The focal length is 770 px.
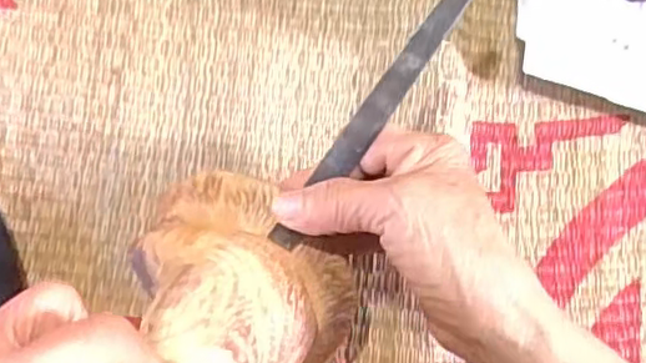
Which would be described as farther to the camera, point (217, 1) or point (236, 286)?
point (217, 1)

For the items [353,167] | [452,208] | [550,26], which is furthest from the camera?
[550,26]

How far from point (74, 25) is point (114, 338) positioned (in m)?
0.250

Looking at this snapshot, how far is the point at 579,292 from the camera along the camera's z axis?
40.7 centimetres

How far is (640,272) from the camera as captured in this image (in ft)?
1.331

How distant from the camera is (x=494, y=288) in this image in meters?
0.299

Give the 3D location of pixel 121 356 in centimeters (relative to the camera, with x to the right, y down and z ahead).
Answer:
(-5.8, 5.1, 22.8)

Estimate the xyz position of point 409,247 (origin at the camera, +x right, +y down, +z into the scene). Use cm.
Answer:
(3.5, 2.6, 30.8)

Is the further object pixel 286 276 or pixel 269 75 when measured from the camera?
pixel 269 75

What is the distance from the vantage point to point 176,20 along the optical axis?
1.397 feet

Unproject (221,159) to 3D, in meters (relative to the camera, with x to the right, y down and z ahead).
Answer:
(-0.055, -0.012, 0.419)

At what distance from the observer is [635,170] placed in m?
0.409

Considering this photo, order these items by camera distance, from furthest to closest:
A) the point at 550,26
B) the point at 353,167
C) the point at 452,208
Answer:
the point at 550,26 > the point at 353,167 > the point at 452,208

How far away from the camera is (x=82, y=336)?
0.731ft

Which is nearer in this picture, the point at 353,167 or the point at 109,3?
the point at 353,167

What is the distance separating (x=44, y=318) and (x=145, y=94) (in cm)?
19.7

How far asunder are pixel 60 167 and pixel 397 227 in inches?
8.13

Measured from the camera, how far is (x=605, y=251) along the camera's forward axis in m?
0.406

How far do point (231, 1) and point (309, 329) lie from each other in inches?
7.34

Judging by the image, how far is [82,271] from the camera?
1.382 feet

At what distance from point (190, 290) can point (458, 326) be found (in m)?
0.106

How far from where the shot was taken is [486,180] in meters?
0.413
